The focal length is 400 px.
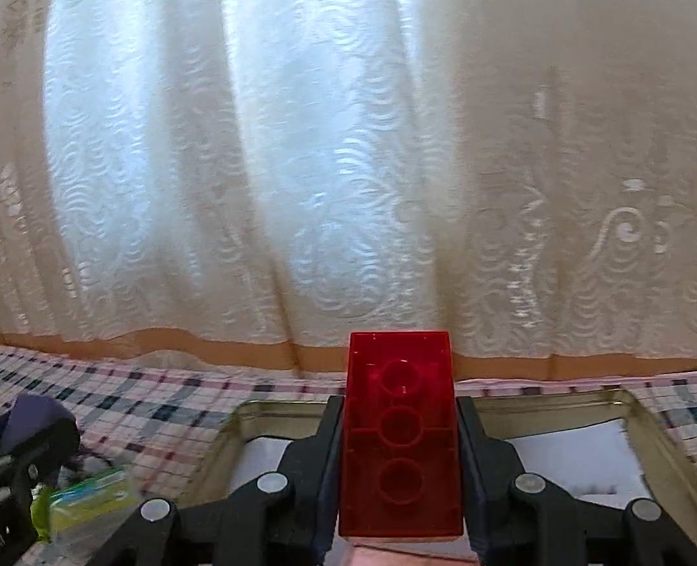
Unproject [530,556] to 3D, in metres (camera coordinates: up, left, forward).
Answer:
(-0.050, -0.032, 0.053)

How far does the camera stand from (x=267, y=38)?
0.923 ft

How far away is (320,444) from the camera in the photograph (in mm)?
91

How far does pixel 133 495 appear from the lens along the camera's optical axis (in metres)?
0.204

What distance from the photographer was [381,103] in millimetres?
272

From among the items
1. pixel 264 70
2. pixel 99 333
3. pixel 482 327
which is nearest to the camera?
pixel 264 70

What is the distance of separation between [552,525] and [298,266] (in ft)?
1.026

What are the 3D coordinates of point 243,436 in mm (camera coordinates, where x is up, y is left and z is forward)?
(-107, 77, 260)

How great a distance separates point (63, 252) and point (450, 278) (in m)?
0.442

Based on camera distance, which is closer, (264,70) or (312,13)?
(312,13)

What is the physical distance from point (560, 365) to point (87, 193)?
0.528m

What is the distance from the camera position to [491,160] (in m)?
0.284

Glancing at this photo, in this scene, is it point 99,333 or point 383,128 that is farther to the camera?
point 99,333

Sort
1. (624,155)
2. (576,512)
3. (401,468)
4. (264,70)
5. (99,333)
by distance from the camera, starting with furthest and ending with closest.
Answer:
(99,333)
(264,70)
(624,155)
(401,468)
(576,512)

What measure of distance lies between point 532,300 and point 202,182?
30.2cm

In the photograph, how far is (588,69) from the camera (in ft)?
0.743

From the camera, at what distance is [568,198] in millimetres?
271

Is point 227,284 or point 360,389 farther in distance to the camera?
point 227,284

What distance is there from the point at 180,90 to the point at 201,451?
303mm

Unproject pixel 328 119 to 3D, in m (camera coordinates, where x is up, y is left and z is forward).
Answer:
(0.127, 0.018, 0.288)

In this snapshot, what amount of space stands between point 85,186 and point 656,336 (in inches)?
24.24

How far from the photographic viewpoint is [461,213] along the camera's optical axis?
30.8 centimetres

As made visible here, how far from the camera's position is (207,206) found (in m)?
0.331
